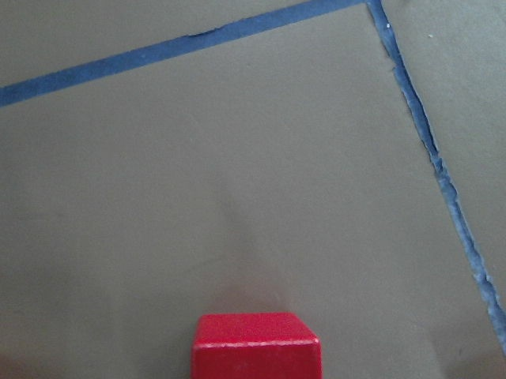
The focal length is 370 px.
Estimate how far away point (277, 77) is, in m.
0.205
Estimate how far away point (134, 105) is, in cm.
19.5
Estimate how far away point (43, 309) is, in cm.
17.9
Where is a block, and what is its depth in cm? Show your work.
Position in the image: (243, 345)
Opposite edges: (193, 345), (320, 345)
Size in pixels = 320 - 193 = 127 px
Actual size ≈ 4.8 cm
Depth = focal length × actual size / size in pixels = 370 × 4.8 / 127 = 14.0 cm
